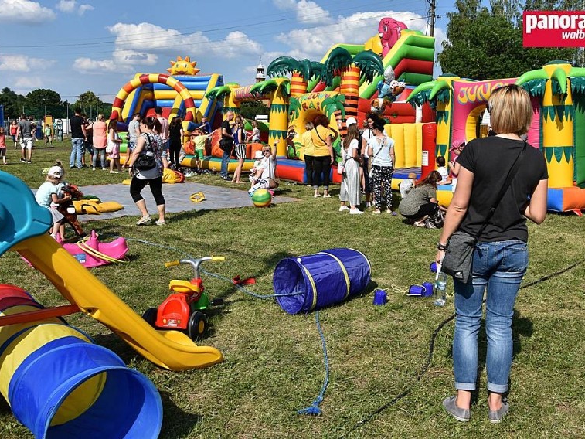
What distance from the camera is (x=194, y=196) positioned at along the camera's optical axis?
11.7m

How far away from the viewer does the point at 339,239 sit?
7965 mm

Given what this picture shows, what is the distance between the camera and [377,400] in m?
3.49

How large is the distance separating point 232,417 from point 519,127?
2301 mm

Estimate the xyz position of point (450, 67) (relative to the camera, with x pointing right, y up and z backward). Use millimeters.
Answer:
(12202, 11696, -43172)

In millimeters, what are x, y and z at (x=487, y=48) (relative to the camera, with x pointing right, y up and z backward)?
(14166, 12451, -40743)

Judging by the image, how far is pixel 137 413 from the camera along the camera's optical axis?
3075 mm

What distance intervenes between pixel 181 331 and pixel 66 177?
40.2 feet

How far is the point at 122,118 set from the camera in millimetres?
24588

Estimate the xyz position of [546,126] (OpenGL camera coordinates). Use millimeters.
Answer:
(4461, 1634, -9816)

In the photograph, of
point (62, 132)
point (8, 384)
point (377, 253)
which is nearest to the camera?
point (8, 384)

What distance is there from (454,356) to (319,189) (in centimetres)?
1023

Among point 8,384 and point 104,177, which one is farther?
point 104,177

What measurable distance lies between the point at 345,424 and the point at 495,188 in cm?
157

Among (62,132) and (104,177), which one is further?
(62,132)

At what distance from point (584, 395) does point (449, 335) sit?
3.62 feet

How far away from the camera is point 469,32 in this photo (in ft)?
137

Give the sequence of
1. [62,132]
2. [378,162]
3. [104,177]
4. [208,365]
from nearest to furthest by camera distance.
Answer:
1. [208,365]
2. [378,162]
3. [104,177]
4. [62,132]

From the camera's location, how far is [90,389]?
325 cm

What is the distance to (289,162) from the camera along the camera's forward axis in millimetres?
15119

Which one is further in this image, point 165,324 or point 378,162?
point 378,162

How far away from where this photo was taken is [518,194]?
304cm

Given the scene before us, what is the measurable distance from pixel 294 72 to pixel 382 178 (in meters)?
6.94
